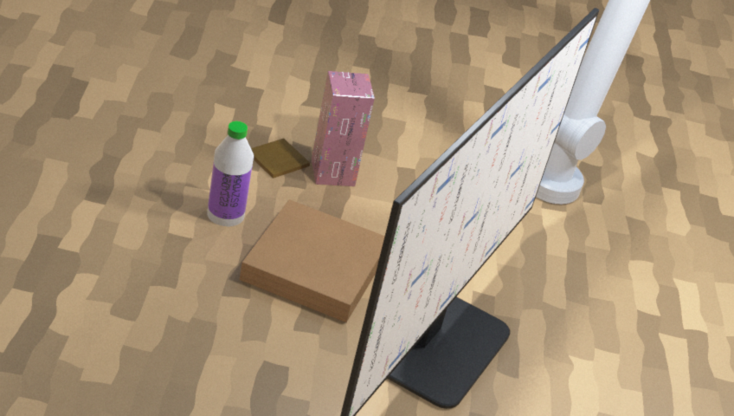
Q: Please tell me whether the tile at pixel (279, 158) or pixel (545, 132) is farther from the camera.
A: tile at pixel (279, 158)
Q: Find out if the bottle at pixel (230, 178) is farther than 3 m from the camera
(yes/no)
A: no
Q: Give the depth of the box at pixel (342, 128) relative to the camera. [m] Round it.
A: 2.0
